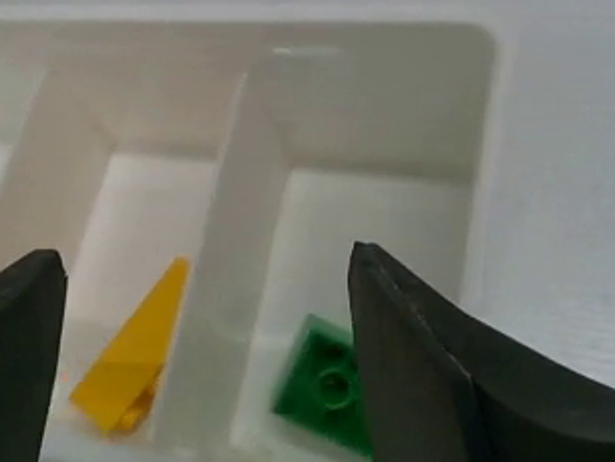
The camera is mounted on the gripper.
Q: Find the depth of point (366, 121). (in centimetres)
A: 28 centimetres.
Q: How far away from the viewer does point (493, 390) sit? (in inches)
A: 3 inches.
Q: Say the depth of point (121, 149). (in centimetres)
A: 35 centimetres.
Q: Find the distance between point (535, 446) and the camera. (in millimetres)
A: 63 millimetres.
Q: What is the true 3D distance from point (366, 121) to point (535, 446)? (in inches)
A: 9 inches.
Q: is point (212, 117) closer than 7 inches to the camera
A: Nope.
